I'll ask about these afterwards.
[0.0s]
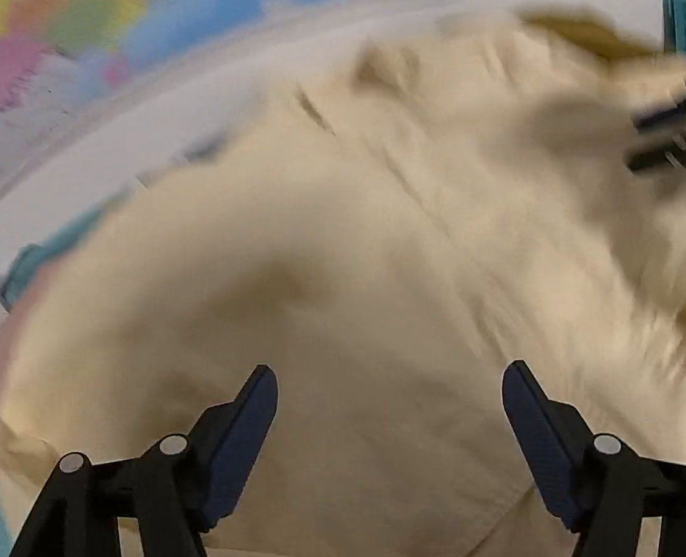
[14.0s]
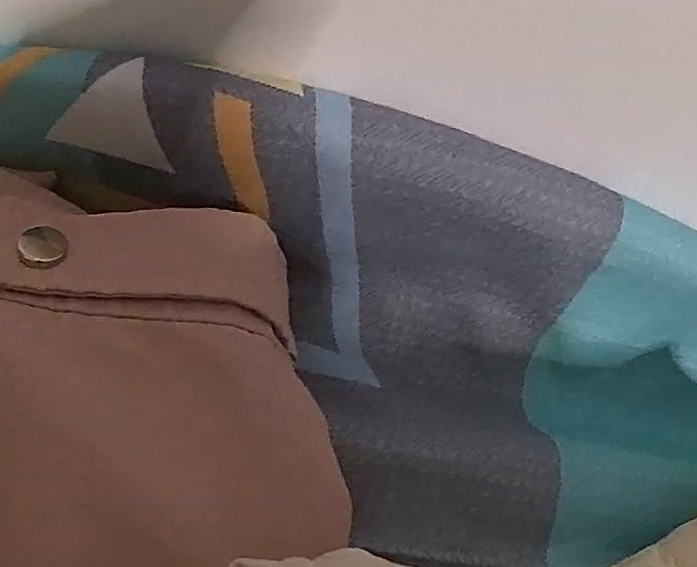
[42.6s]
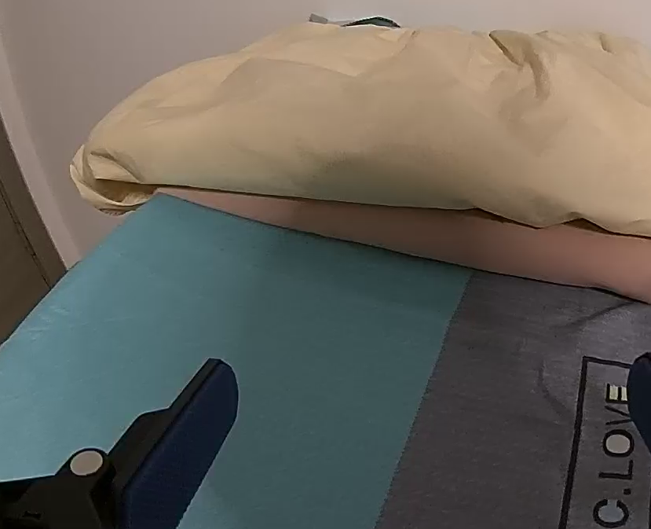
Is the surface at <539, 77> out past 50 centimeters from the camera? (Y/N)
N

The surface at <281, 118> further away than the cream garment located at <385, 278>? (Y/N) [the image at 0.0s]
Y

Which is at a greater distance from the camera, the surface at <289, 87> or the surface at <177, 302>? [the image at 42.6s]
The surface at <289, 87>

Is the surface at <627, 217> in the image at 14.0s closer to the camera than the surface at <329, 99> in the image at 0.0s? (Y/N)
Y

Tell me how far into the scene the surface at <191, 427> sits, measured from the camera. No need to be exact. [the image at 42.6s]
Approximately 10 centimeters

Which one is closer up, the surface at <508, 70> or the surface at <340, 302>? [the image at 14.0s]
The surface at <508, 70>

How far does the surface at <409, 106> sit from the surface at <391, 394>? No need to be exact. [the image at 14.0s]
Approximately 9 centimeters

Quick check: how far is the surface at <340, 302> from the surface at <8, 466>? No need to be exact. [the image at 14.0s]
Approximately 12 centimeters

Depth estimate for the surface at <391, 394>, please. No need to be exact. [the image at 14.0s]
Approximately 19 centimeters

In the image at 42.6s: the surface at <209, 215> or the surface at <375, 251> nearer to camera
The surface at <375, 251>

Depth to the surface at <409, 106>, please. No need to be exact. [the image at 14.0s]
Approximately 18 centimeters

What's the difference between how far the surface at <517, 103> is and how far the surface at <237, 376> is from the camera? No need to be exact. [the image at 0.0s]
Approximately 10 centimeters

